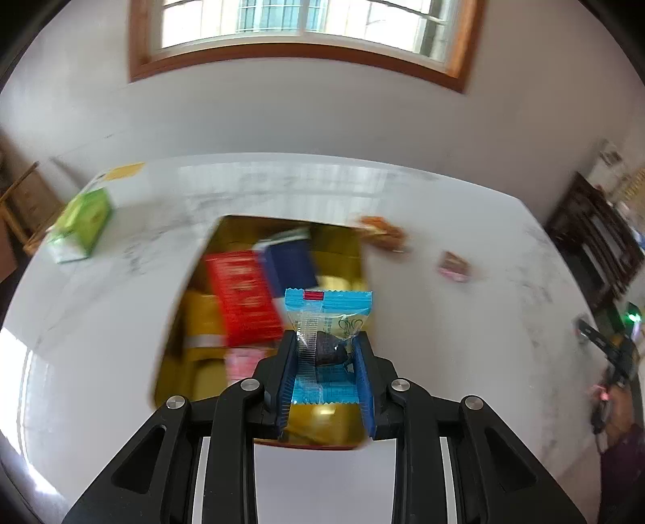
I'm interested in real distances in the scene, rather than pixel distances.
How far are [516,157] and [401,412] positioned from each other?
1738 millimetres

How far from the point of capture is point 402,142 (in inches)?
41.29

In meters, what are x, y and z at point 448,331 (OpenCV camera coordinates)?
(0.157, 0.074, 0.277)

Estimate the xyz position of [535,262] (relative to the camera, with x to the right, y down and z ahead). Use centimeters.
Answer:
(47.5, -2.3, 40.5)

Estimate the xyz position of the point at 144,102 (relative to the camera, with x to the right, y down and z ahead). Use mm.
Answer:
(-801, -764, 690)

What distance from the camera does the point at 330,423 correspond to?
0.186 metres

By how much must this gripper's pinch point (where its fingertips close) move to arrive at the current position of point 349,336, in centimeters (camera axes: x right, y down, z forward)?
(1.3, -0.5, -1.8)

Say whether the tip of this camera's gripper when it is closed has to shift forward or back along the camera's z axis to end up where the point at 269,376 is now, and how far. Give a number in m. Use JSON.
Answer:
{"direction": "back", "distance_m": 0.044}

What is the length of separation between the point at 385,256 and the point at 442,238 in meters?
0.133

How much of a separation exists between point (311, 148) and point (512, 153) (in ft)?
4.038

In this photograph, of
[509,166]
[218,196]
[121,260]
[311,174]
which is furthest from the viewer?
[509,166]

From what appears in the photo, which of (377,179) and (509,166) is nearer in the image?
(377,179)

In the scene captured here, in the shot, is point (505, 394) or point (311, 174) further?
point (311, 174)

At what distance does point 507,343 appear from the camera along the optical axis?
0.271m

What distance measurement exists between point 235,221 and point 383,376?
10.32 inches

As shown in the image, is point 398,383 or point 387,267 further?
point 387,267

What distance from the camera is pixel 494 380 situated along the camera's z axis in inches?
9.28

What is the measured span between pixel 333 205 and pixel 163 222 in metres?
0.292

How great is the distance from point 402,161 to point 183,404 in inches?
51.59

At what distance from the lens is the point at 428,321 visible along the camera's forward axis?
0.284 m

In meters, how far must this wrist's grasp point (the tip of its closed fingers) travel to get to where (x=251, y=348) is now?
0.105

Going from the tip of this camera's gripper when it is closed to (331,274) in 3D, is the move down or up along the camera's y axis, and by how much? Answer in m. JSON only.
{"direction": "up", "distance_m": 0.032}

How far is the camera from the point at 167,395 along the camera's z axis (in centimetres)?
16.6

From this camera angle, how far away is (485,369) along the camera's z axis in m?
0.245

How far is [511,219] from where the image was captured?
50.2cm

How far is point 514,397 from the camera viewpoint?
22.0 centimetres

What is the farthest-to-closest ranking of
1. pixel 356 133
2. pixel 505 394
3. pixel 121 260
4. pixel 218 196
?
pixel 356 133, pixel 218 196, pixel 121 260, pixel 505 394
